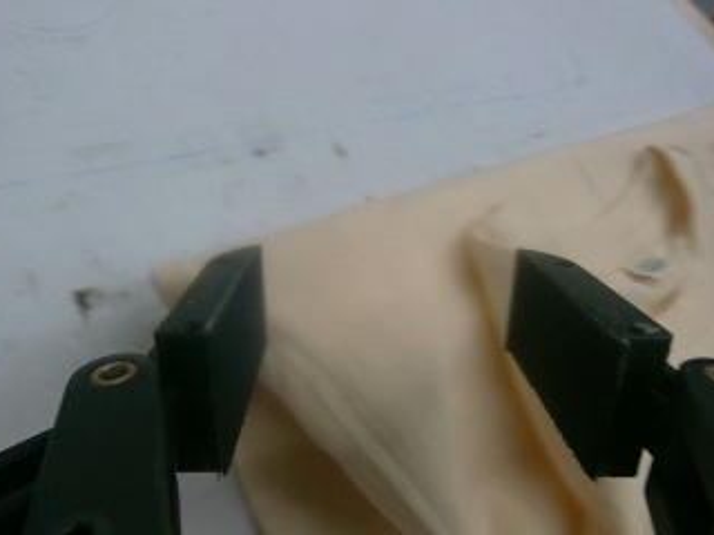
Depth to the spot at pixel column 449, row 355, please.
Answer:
Roughly 146 mm.
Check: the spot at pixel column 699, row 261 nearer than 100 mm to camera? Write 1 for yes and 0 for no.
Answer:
0
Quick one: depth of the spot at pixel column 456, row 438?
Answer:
Roughly 126 mm.
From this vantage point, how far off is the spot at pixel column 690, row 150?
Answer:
Roughly 258 mm.
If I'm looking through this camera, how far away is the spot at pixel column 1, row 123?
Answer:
Roughly 139 mm.
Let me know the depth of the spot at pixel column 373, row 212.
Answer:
Roughly 170 mm.
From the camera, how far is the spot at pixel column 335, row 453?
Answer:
Roughly 107 mm.
